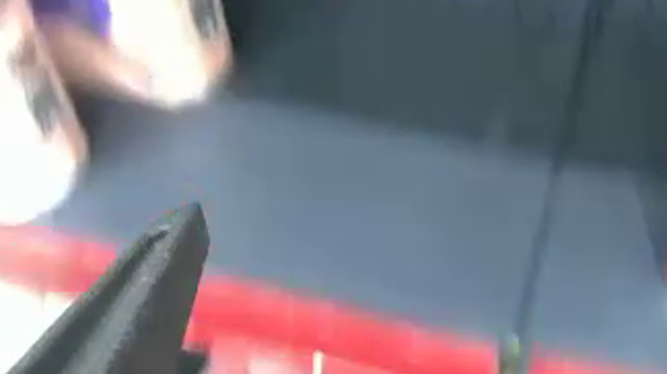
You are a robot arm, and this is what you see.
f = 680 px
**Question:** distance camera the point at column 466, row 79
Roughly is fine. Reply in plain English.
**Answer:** In camera coordinates, the point at column 466, row 79 has a depth of 475 mm.

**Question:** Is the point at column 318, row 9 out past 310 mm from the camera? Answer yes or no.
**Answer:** Yes.

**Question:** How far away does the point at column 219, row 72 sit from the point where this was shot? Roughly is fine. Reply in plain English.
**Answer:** From where the picture was taken, the point at column 219, row 72 is about 486 mm away.

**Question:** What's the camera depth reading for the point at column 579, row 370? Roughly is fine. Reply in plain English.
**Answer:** The depth at the point at column 579, row 370 is 304 mm.

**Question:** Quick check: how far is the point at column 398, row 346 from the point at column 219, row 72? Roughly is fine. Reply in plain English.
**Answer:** The distance of the point at column 398, row 346 from the point at column 219, row 72 is about 244 mm.

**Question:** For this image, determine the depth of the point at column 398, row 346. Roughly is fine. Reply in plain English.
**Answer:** Measured from the camera, the point at column 398, row 346 is 334 mm away.

